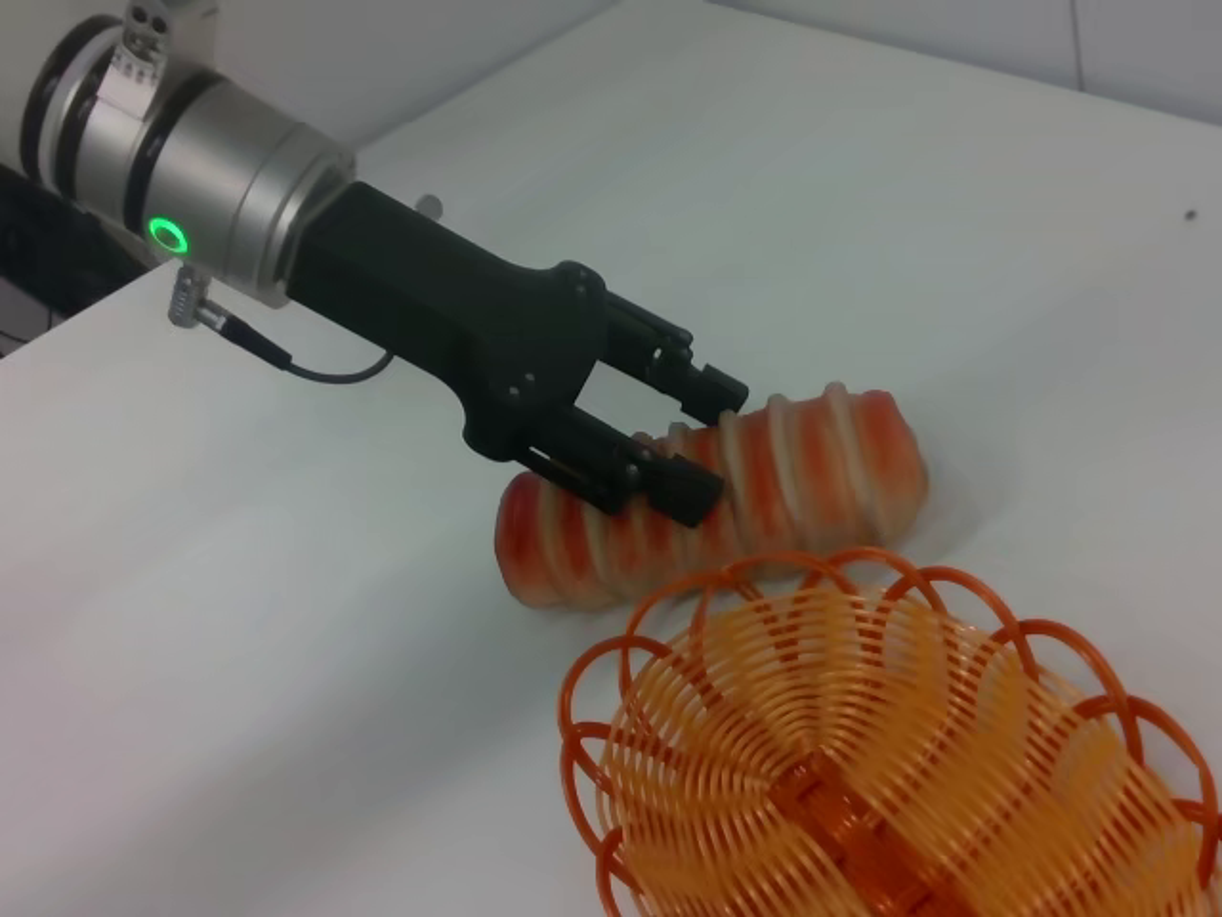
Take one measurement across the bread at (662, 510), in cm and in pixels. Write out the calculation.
Real size: about 14.9 cm
Edge pixels: (494, 549), (920, 451)
Size in the image = sqrt((920 - 494)^2 + (549 - 451)^2) = 437 px
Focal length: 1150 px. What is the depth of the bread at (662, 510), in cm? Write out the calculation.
Depth = focal length * real size / size in the image = 1150 * 14.9 / 437 = 39.2 cm
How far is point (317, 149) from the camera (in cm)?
31.6
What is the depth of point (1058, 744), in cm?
29.0
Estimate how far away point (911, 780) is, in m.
0.30
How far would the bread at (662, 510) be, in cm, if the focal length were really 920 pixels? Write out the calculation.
Depth = focal length * real size / size in the image = 920 * 14.9 / 437 = 31.4 cm
